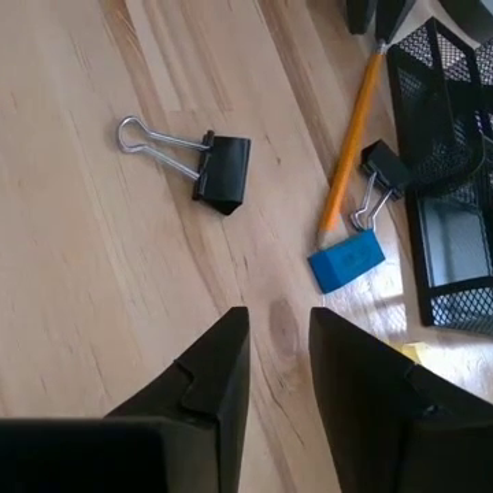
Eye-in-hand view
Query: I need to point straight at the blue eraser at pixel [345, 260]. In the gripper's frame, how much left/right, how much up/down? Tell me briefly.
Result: It's 3.9 cm right and 2.8 cm down.
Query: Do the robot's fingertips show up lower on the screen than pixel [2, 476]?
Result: No.
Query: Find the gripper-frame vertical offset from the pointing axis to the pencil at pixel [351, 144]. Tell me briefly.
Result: Move 2.1 cm up.
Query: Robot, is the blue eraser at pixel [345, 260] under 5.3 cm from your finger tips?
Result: no
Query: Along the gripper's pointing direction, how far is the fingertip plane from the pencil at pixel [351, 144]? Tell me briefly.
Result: I'd say 16.7 cm.
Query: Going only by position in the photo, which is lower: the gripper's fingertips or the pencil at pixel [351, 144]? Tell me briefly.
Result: In the photo, the gripper's fingertips appear lower than the pencil at pixel [351, 144].
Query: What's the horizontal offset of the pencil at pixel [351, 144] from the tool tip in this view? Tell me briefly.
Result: Estimate: 5.1 cm right.
